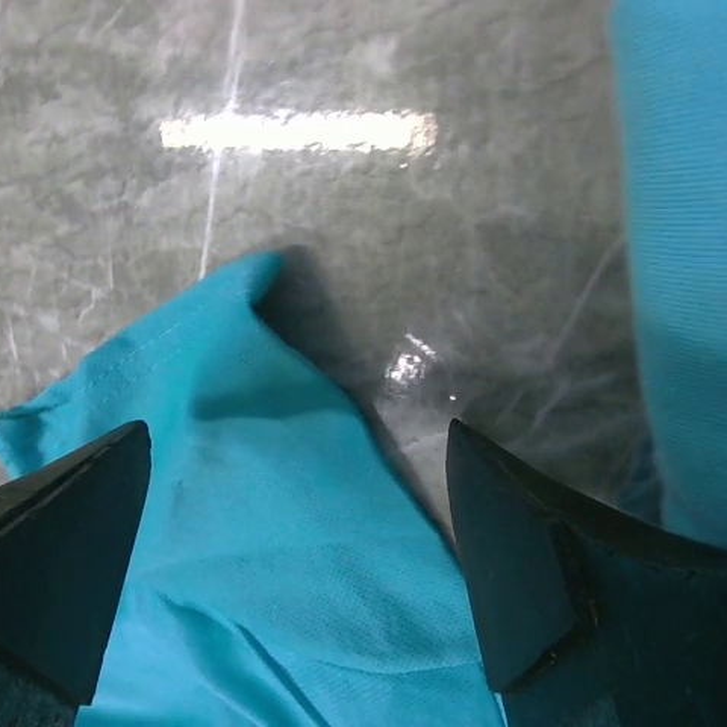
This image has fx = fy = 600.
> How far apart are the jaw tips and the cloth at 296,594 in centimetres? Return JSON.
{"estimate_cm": 6.4}
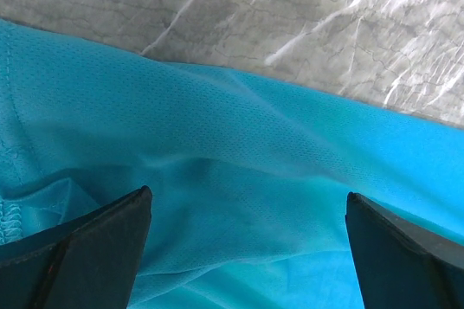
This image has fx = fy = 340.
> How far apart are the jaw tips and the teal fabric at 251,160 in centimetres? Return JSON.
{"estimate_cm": 2.6}
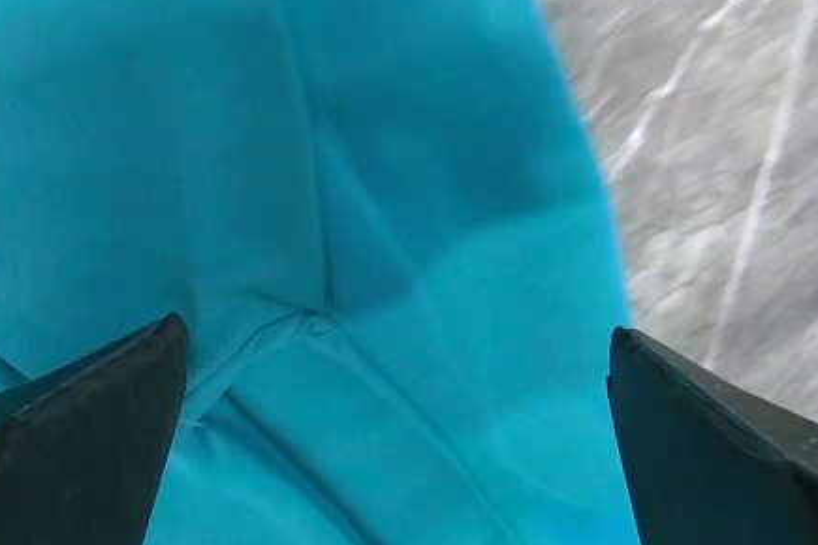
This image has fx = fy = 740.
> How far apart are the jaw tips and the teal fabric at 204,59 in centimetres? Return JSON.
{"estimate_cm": 7.0}
